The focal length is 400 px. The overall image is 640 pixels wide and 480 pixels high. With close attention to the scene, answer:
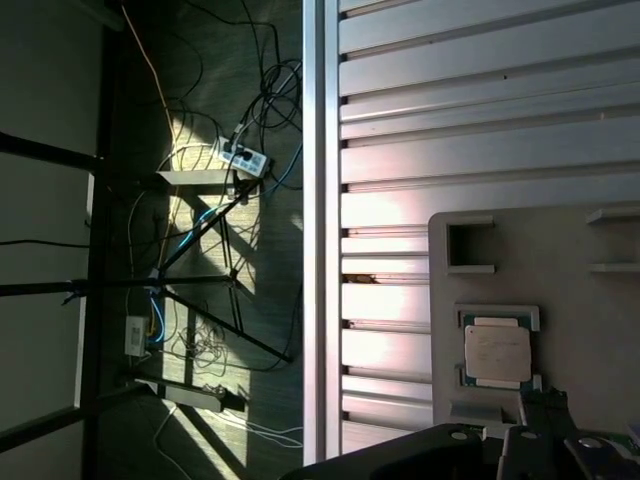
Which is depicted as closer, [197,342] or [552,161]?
[552,161]

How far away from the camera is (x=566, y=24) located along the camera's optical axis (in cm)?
30.0

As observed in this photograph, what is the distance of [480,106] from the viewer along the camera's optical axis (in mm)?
310

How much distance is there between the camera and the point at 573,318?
264 mm

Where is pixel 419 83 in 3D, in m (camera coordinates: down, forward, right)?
(-0.131, 0.317, 0.080)

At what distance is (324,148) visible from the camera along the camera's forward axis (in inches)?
13.19

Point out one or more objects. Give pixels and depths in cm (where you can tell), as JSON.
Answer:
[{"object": "slatted metal table", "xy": [450, 130], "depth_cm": 31.4}, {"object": "cpu", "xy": [498, 353]}]

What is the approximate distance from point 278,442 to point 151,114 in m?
1.19

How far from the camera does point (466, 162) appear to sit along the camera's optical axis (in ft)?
1.02

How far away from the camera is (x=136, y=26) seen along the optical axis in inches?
55.57

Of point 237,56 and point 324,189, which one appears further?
point 237,56

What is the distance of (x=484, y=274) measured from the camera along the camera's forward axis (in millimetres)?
282

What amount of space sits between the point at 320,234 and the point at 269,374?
96.6 centimetres

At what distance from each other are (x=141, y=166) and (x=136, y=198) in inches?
4.66

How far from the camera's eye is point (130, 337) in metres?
1.36

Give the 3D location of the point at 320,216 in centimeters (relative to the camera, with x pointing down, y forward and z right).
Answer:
(-2.5, 33.7, 0.1)

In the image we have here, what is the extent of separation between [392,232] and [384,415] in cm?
14.7
